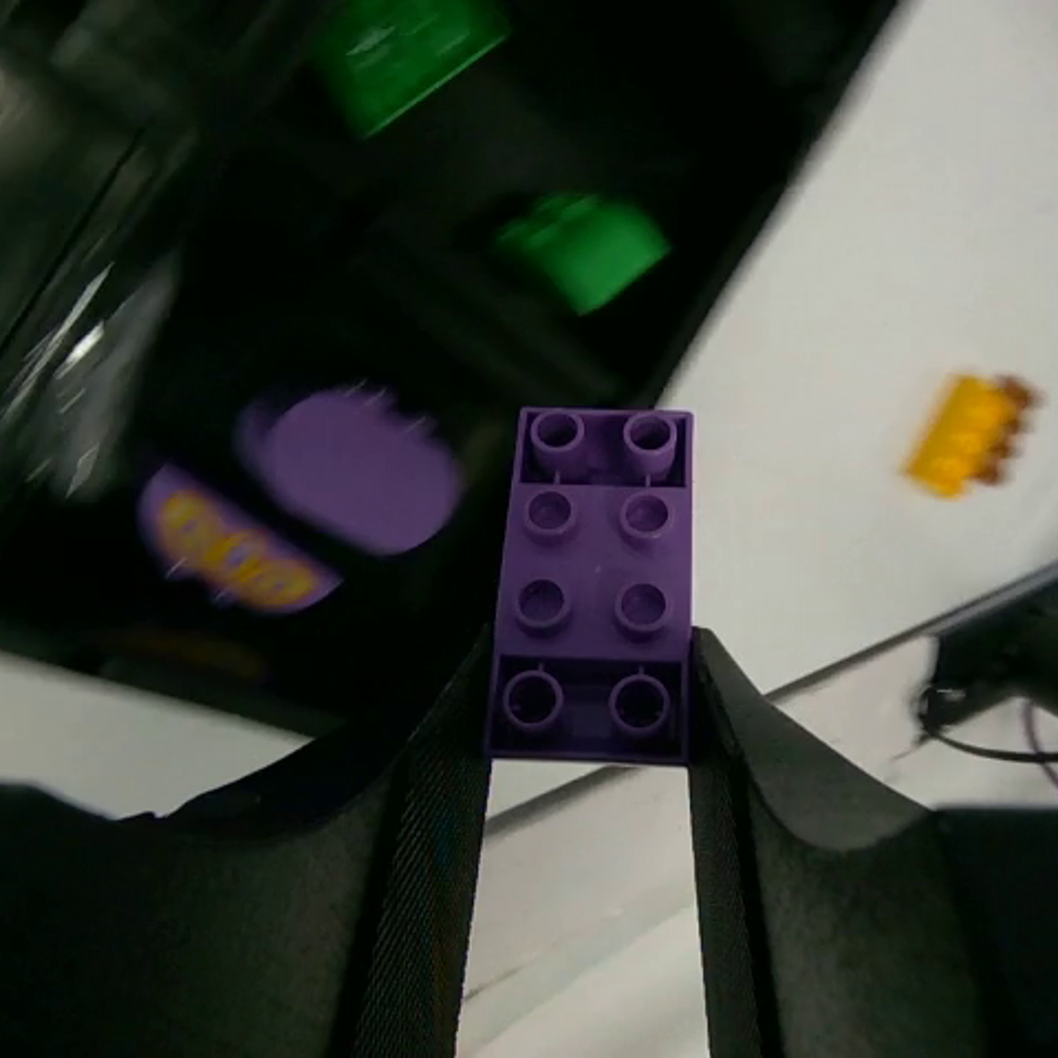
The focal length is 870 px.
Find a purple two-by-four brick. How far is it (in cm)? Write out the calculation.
Location: (598, 585)
Edge pixels: (502, 584), (691, 589)
Size in the image = sqrt((691 - 502)**2 + (589 - 584)**2) = 189 px
True size ~ 3.0 cm
Distance from the camera = focal length * true size / size in the image = 870 * 3.0 / 189 = 13.8 cm
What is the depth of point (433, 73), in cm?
24.1
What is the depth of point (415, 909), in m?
0.093
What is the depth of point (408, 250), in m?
0.202
